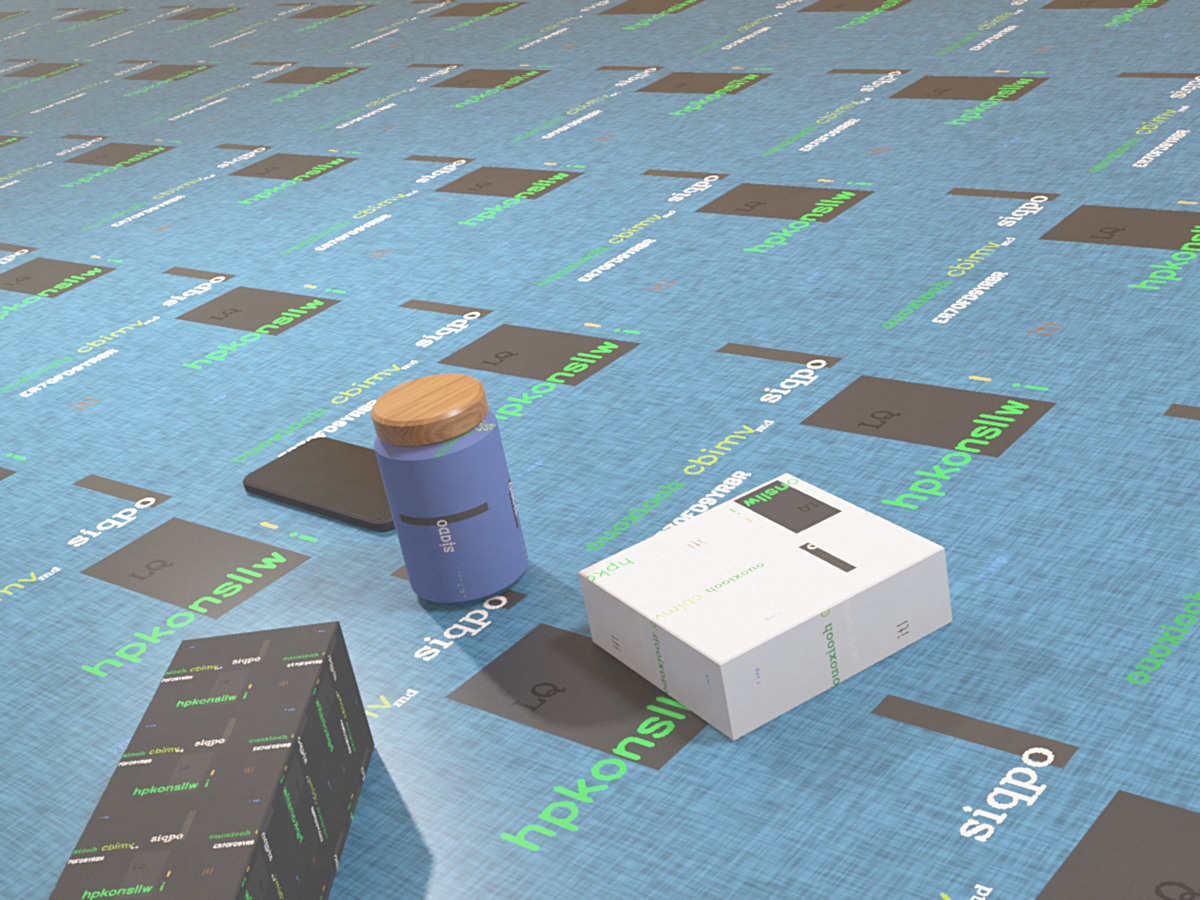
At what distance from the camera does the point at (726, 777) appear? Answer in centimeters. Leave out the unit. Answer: 74.0
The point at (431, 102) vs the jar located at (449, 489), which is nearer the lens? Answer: jar located at (449, 489)
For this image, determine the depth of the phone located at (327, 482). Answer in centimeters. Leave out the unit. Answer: 106.5
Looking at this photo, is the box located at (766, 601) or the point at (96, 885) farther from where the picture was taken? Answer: box located at (766, 601)
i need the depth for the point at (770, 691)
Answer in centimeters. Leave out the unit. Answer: 76.5
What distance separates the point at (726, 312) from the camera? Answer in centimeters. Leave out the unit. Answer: 122.1
